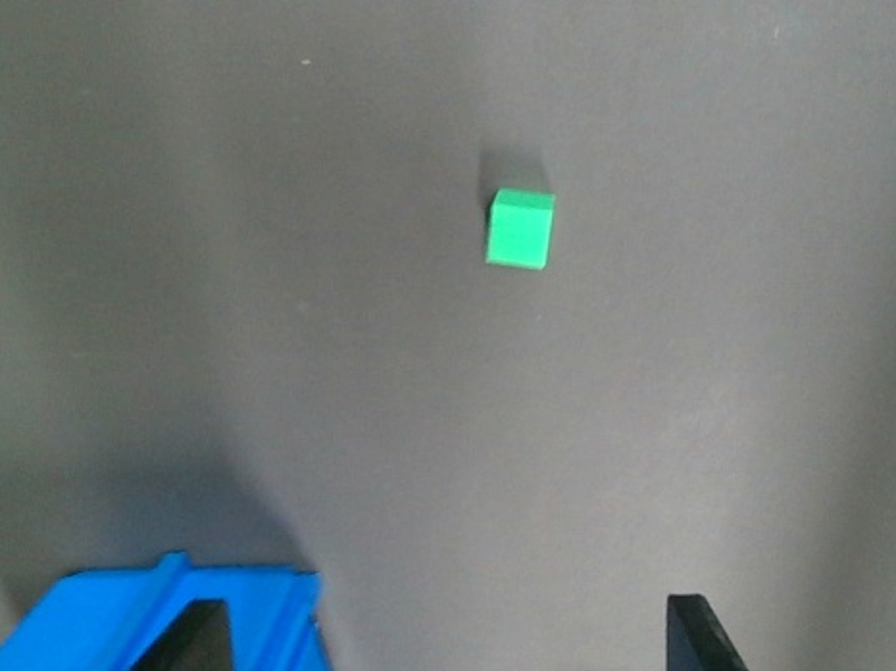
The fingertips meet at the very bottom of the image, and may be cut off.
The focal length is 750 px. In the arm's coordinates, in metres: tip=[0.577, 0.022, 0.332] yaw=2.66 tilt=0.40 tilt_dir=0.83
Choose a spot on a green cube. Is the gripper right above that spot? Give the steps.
Green cube: pixel (520, 222)
Where the gripper would land: (533, 229)
Offset right in the image ~ -0.008 m
Offset up in the image ~ 0.005 m
Image right, in the arm's axes = (cos(yaw), sin(yaw)) = (cos(2.66), sin(2.66)) = (-0.886, 0.463)
Image up, in the arm's axes = (-sin(yaw), cos(yaw)) = (-0.463, -0.886)
Move = offset right * image right + offset up * image up = -0.008 * (-0.886, 0.463) + 0.005 * (-0.463, -0.886) = (0.005, -0.008) m
Target = tip + move = (0.577, 0.022) + (0.005, -0.008) = (0.582, 0.014) m
Length of the move = sqrt(0.005**2 + (-0.008)**2) = 0.009 m
Lined up (within 0.02 m)? 0.009 < 0.02, so yes
